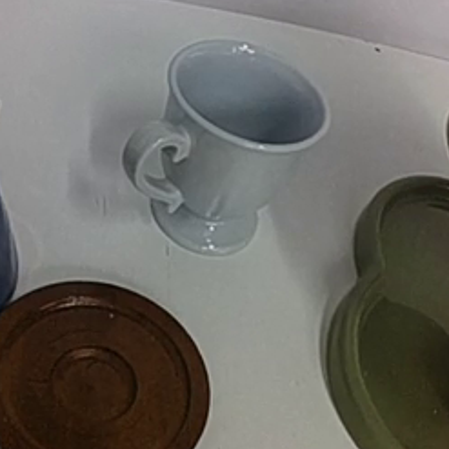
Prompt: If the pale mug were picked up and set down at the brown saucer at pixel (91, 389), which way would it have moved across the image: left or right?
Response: left

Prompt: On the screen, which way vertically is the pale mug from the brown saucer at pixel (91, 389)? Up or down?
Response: up

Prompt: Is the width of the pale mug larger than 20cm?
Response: no

